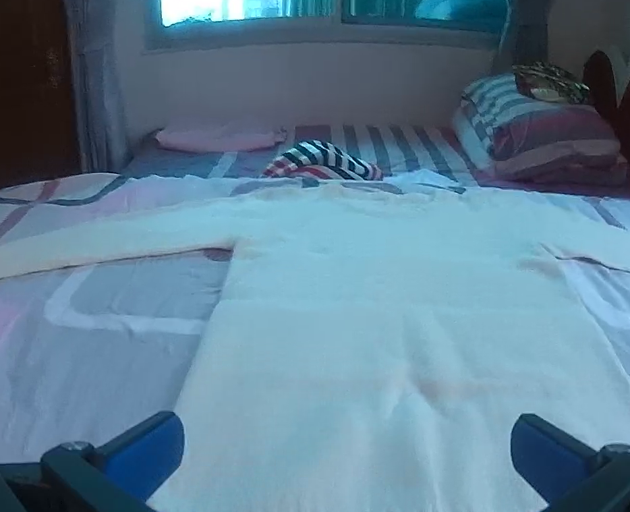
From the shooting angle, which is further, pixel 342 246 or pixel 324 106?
pixel 324 106

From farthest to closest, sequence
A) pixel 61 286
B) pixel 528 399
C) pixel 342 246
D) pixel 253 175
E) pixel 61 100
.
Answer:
pixel 61 100 > pixel 253 175 > pixel 342 246 > pixel 61 286 > pixel 528 399

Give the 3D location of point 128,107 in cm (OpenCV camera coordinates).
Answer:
(-85.8, -69.2, 213.7)

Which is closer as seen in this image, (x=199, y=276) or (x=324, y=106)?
(x=199, y=276)

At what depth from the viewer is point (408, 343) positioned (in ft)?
1.436

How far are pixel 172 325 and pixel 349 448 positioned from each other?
0.209m

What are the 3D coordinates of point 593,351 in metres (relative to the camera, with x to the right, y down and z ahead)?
(0.268, 0.088, 0.426)

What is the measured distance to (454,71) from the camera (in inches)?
81.07

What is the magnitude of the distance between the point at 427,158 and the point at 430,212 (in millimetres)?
1153

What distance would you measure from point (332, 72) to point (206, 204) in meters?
1.598

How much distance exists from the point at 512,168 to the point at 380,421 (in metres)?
1.388

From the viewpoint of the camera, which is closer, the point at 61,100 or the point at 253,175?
the point at 253,175

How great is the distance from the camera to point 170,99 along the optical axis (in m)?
2.129

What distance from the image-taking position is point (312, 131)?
6.800 ft

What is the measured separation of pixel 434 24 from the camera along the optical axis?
203.4 centimetres

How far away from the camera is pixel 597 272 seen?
0.546 m

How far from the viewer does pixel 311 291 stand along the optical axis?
0.504 meters

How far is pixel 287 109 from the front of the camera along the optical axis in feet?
7.050

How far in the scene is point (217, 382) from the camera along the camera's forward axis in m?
0.384

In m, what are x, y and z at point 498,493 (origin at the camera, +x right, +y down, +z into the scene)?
(0.123, 0.159, 0.296)

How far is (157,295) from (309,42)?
5.977 feet

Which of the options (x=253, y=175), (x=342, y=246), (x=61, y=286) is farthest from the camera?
(x=253, y=175)

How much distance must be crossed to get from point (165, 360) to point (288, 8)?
2.058m
